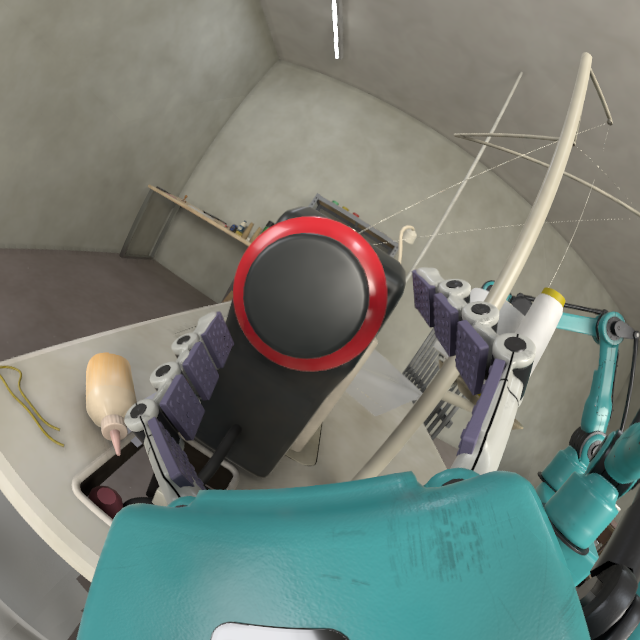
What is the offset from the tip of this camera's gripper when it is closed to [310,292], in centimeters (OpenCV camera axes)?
(-0.3, -1.0, -0.7)

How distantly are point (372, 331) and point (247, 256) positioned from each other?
82 mm

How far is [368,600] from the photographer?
24 mm

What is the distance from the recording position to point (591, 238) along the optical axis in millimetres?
2193

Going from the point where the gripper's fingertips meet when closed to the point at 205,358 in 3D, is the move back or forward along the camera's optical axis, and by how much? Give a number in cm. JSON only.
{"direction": "back", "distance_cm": 2.1}

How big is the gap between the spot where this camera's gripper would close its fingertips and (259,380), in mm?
89

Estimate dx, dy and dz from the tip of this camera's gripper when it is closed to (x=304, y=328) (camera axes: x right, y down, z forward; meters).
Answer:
(-0.007, 0.008, -0.004)

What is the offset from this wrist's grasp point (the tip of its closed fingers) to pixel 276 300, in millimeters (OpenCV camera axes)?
(-21, -6, -5)

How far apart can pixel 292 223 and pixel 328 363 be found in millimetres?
81

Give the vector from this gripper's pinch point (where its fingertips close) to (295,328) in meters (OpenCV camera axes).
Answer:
(-0.011, 0.008, -0.004)

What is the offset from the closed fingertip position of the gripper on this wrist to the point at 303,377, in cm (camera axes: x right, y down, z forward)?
(-1.0, 4.3, 5.0)

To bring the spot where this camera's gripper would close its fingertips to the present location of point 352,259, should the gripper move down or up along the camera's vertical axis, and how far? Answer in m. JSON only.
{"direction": "up", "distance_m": 0.026}

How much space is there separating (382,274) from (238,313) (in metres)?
0.084

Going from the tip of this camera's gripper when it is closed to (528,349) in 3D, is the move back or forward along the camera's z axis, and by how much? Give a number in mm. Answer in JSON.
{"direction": "back", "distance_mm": 76}

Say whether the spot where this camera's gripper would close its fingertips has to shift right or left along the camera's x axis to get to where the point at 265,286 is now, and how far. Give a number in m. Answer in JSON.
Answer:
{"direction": "left", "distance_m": 0.026}

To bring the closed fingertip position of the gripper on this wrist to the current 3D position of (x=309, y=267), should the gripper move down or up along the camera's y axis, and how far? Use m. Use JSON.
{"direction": "up", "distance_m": 0.022}

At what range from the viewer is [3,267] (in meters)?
1.026

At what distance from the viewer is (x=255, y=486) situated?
0.219 m

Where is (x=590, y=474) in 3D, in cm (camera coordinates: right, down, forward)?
(50.6, 28.9, 31.9)

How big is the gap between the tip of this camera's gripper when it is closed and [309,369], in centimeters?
3.6
